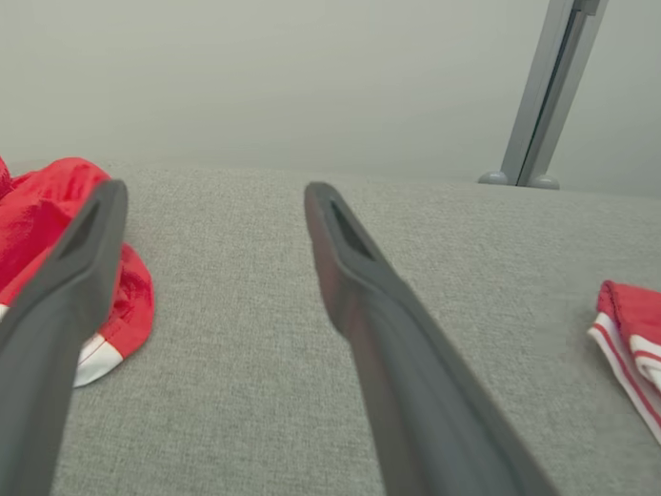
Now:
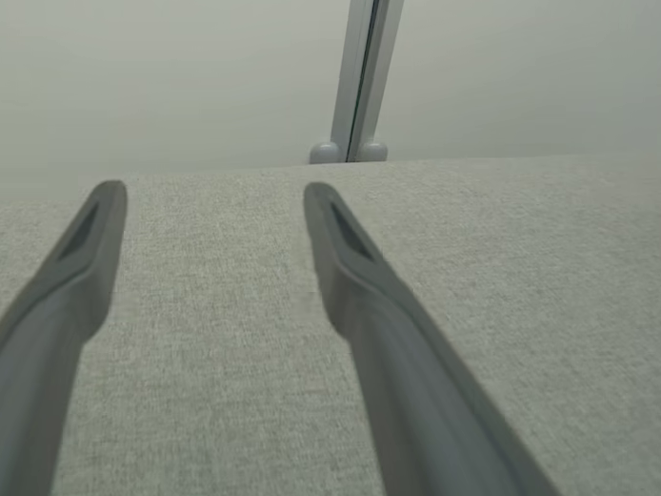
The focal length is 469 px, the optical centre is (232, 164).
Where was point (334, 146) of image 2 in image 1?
[503, 176]
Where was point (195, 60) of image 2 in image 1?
[384, 87]
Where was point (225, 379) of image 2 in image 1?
[448, 299]
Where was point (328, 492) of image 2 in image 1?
[522, 364]
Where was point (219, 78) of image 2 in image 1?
[402, 104]
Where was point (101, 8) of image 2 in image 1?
[312, 40]
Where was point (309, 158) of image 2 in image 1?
[476, 185]
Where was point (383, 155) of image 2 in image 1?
[553, 190]
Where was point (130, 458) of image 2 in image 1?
hidden
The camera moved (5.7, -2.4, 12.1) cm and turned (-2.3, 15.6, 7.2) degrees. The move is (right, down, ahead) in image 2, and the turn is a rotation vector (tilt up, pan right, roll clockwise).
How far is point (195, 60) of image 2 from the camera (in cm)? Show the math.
Match in image 1: (384, 87)
Lens distortion: small
Without the rotation = (384, 87) rotated by (2.3, -15.6, -7.2) degrees = (241, 61)
Shift in x = 241 − 195 = 46 px
Pixels from centre = 241 − 232 = 9 px
Depth = (focal length × move right − pixels from centre × move ahead) / shift = (469 × 5.7 − 9 × 12.1) / 46 = (2673.3 − 108.9) / 46 = 2564.4 / 46 = 55.7 cm
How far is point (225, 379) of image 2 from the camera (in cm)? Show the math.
Match in image 1: (448, 299)
Lens distortion: small
Without the rotation = (448, 299) rotated by (2.3, -15.6, -7.2) degrees = (319, 251)
Shift in y = 251 − 379 = -128 px
Pixels from centre = 251 − 164 = 87 px
Depth = (focal length × move down − pixels from centre × move ahead) / shift = (469 × (-2.4) − 87 × 12.1) / (-128) = (-1125.6 − 1052.7) / (-128) = -2178.3 / (-128) = 17.0 cm
